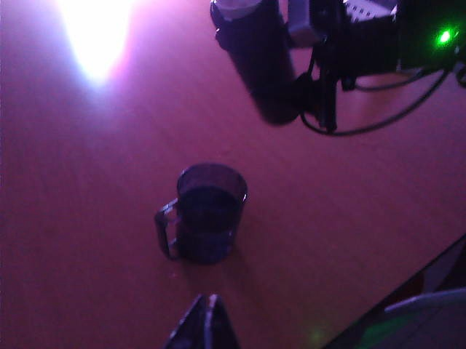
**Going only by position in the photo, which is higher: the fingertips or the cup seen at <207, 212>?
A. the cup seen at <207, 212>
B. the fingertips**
A. the cup seen at <207, 212>

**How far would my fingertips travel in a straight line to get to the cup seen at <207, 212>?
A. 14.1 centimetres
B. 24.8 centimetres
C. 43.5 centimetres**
B. 24.8 centimetres

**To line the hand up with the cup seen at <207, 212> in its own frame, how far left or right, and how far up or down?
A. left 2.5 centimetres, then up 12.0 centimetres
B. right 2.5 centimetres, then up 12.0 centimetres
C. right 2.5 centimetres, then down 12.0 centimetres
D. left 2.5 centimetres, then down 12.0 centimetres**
D. left 2.5 centimetres, then down 12.0 centimetres

